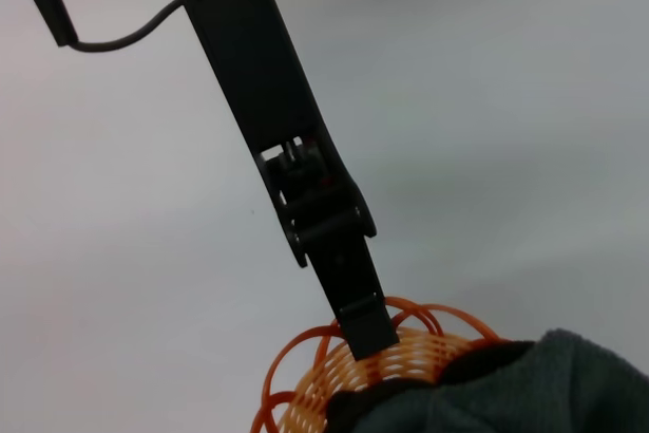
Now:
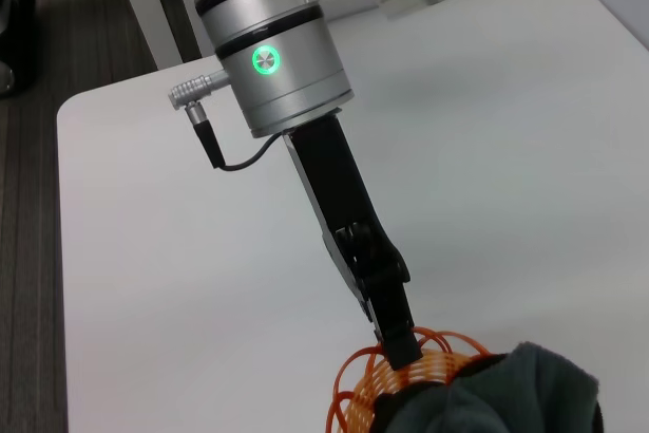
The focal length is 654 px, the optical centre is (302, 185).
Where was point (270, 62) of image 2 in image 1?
out of view
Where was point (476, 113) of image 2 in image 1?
[478, 2]
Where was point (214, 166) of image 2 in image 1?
[60, 43]
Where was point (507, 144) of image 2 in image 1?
[517, 41]
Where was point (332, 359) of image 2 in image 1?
[291, 318]
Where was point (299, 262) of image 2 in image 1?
[250, 196]
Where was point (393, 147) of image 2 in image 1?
[371, 48]
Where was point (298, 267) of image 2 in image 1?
[248, 202]
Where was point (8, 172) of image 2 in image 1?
out of view
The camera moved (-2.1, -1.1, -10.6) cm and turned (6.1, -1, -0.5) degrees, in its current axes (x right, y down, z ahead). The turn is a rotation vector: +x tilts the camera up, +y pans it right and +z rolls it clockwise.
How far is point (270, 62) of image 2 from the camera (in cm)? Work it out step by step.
Match in image 1: out of view, so can't triangulate
Estimated depth ≈ 26.1 cm
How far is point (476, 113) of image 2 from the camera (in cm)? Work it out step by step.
Match in image 1: (478, 2)
Lens distortion: small
Corrected for the turn = (478, 2) rotated by (-6.1, 1, 0.5) degrees = (487, 76)
Parallax in y = 76 − 113 = -37 px
Pixels from centre = 76 − 185 = -109 px
Depth = (focal length × move down − pixels from centre × move ahead) / parallax = (654 × (-1.1) − (-109) × (-10.6)) / (-37) = (-719.4 − 1155.4) / (-37) = -1874.8 / (-37) = 50.7 cm
